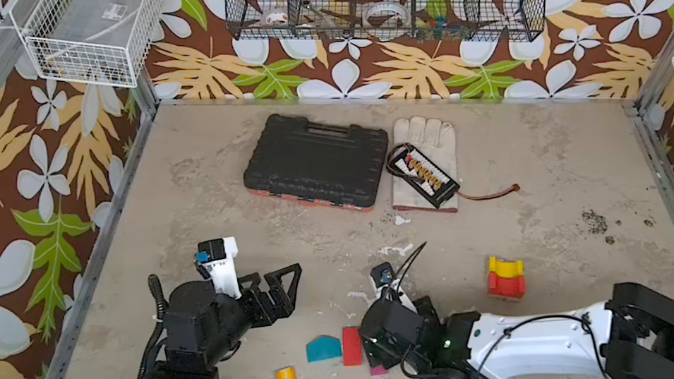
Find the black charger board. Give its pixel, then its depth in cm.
(425, 176), 105.6 cm
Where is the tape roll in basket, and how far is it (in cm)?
(385, 14), 100.0 cm
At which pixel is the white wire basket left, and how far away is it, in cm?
(94, 16), 87.3 cm
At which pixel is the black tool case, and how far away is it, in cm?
(336, 168), 105.9 cm
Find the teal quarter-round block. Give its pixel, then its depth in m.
(317, 349), 0.864 m
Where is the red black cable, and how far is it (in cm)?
(517, 186), 107.4 cm
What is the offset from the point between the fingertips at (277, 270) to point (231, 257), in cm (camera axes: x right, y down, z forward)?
-5.3, -3.8, -8.3
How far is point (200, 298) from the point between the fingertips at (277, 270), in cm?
19.7
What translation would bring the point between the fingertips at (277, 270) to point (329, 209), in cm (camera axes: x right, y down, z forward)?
6.9, -7.8, 18.8
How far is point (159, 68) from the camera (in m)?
1.193
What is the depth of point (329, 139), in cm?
109.5
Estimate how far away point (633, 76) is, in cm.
121.5
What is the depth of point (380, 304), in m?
0.688
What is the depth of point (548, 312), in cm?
91.4
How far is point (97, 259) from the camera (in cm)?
102.7
